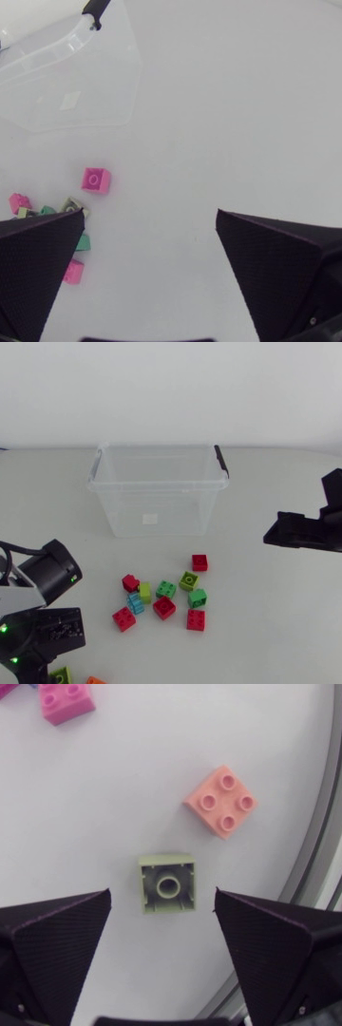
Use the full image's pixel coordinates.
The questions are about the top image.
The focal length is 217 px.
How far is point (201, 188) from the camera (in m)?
0.253
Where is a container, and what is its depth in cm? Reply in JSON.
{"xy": [63, 77], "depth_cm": 21.0}
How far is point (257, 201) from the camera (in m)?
0.227
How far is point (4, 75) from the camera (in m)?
0.187
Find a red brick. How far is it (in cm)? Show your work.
Location: (96, 179)
Edge pixels: (94, 192), (98, 167)
Span in the image = sqrt((98 - 94)**2 + (192 - 167)**2) = 25 px
Actual span ~ 3.5 cm
Depth = focal length * actual span / span in the image = 217 * 3.5 / 25 = 30.4 cm
